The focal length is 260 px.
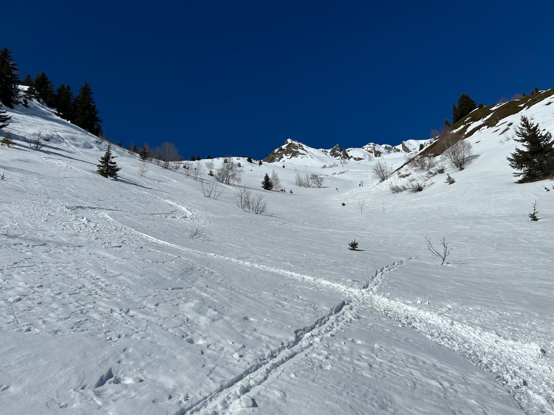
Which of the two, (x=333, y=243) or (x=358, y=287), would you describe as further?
(x=333, y=243)

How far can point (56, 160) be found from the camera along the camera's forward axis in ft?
59.4

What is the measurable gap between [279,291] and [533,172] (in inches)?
807

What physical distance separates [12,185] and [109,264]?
28.3ft

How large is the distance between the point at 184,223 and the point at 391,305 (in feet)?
25.6

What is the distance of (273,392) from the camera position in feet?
6.43

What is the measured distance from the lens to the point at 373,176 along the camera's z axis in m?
44.3

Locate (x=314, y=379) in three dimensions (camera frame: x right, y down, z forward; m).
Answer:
(0.31, 1.44, 2.17)

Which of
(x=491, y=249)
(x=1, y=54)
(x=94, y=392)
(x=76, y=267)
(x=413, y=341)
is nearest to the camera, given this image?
(x=94, y=392)

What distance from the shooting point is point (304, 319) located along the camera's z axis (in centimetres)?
330

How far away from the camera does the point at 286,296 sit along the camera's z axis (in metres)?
4.08

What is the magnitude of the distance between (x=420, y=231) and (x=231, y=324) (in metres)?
11.5

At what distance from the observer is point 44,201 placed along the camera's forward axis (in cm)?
825

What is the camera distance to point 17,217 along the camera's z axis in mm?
6112

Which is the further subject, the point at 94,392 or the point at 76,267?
the point at 76,267

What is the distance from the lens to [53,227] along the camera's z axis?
19.4ft

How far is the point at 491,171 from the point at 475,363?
24.1m

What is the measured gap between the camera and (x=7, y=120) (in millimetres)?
24665

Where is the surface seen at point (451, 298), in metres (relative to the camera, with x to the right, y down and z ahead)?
(3.05, 1.59, 4.53)

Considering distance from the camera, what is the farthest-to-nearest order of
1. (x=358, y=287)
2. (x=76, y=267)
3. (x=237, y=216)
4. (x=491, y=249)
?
(x=237, y=216), (x=491, y=249), (x=358, y=287), (x=76, y=267)

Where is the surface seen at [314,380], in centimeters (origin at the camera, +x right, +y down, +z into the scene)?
(31, 144, 215)

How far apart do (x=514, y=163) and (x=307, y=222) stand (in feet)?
50.3

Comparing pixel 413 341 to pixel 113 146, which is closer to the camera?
pixel 413 341
